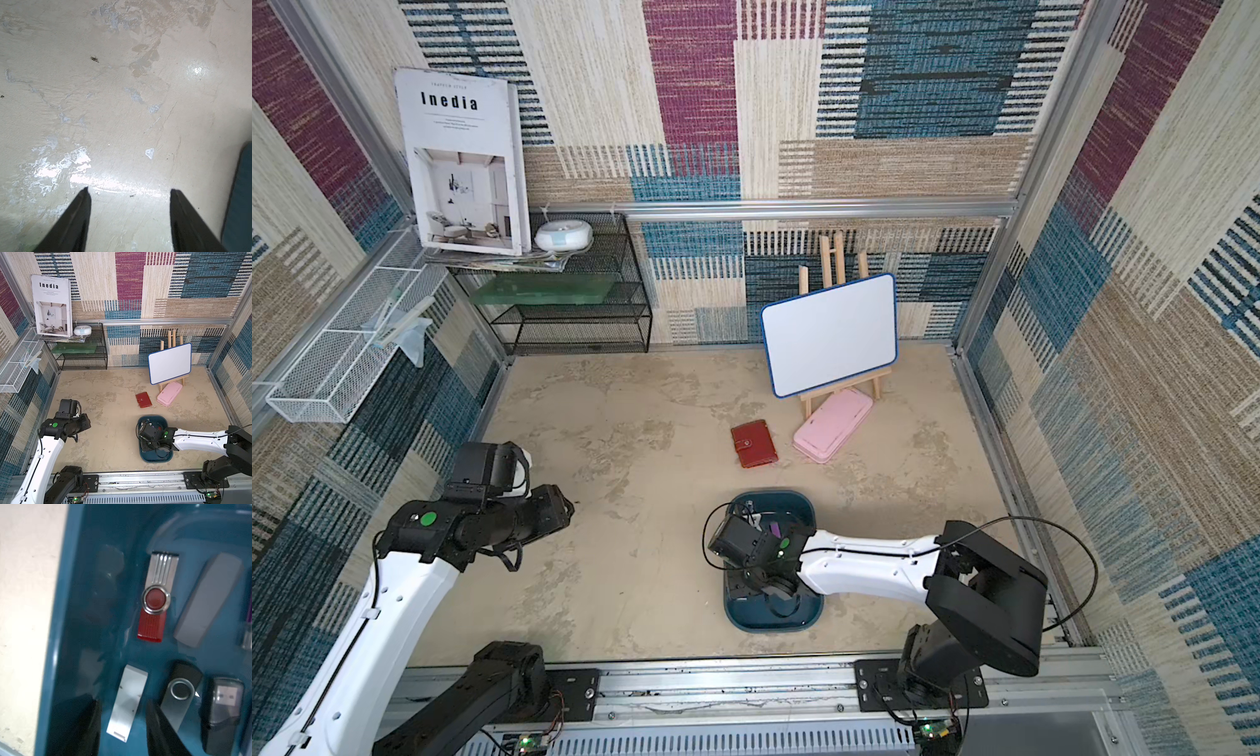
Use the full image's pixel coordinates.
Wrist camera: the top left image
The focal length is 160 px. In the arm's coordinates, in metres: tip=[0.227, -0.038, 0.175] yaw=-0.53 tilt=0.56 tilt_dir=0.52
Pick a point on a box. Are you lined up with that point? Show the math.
Box: at (244, 191)
Going straight down, the gripper lands at: (103, 142)
Error right in the image ≈ 0.251 m
Error up in the image ≈ -0.093 m
Image right, in the arm's axes = (cos(yaw), sin(yaw)) = (cos(-0.53), sin(-0.53)) = (0.863, -0.506)
Image up, in the arm's axes = (-sin(yaw), cos(yaw)) = (0.506, 0.863)
Move = error right × image right + error up × image up = 0.251 × (0.863, -0.506) + (-0.093) × (0.506, 0.863) = (0.170, -0.207) m
Target = tip + move = (0.227, -0.038) + (0.170, -0.207) = (0.397, -0.245) m
Length of the move = √(0.170² + (-0.207)²) = 0.268 m
Lined up (within 0.02 m)? 0.268 ≥ 0.02, so no
